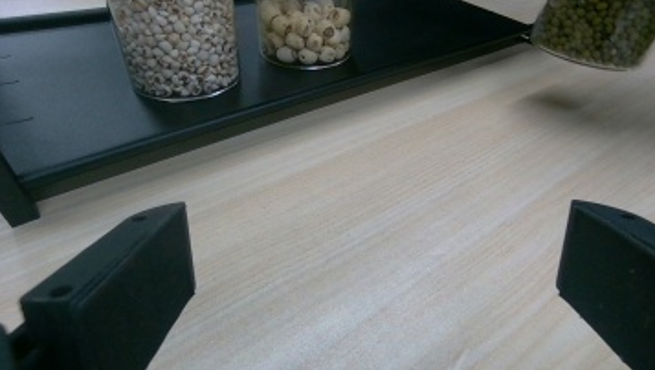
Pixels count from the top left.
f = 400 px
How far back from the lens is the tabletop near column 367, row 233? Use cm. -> Depth: 16.3 centimeters.
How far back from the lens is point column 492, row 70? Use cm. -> Depth: 29.8 centimeters.
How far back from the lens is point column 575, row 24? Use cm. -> Depth: 21.7 centimeters.
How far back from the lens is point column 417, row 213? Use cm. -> Depth: 17.4 centimeters.
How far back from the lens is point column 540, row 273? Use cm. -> Depth: 15.2 centimeters.
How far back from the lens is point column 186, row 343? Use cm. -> Depth: 12.3 centimeters.
